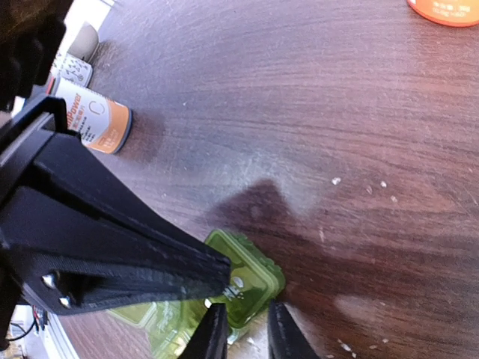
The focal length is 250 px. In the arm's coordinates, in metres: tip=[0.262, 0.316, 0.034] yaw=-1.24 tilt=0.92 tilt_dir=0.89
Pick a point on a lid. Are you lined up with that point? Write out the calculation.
Lid: pixel (258, 280)
Going straight down, the gripper lands at: (253, 311)
Gap right in the picture ≈ 0.002 m
Gap up in the picture ≈ 0.014 m
Picture right, in the arm's axes = (cos(yaw), sin(yaw)) = (cos(-1.24), sin(-1.24)) = (0.325, -0.946)
Picture up, in the arm's axes = (-sin(yaw), cos(yaw)) = (0.946, 0.325)
Move = gap right × picture right + gap up × picture up = 0.002 × (0.325, -0.946) + 0.014 × (0.946, 0.325) = (0.014, 0.003) m
Target = tip + move = (0.262, 0.316) + (0.014, 0.003) = (0.276, 0.319) m
Distance to move = √(0.014² + 0.003²) = 0.014 m
Lined up (within 0.02 m)? 0.014 < 0.02, so yes
